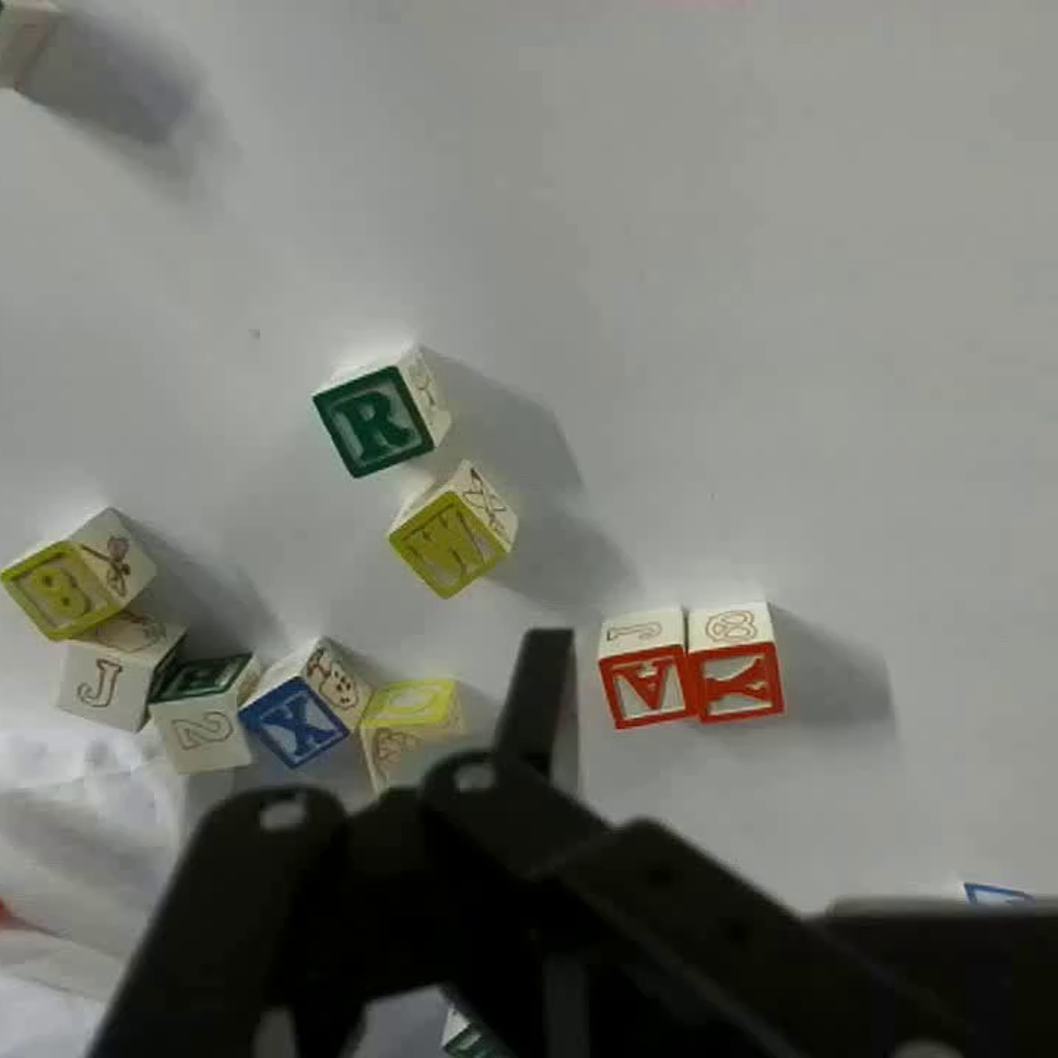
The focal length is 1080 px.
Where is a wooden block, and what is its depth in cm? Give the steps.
Location: (75, 582)
Endpoints: (59, 541), (106, 619)
Size in pixels = √((106 − 59)² + (619 − 541)²) = 91 px
Physical size ≈ 3.0 cm
Depth = focal length × physical size ÷ size in pixels = 1080 × 3.0 ÷ 91 = 35.6 cm
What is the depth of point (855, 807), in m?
0.44
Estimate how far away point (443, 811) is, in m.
0.11
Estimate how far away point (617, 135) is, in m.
0.33
